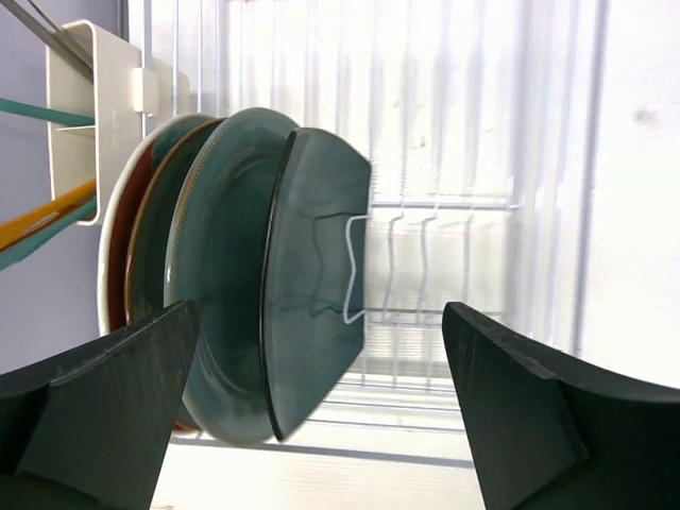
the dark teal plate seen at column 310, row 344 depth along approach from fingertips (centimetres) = 4.4
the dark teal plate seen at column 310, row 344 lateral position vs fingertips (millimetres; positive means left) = 10
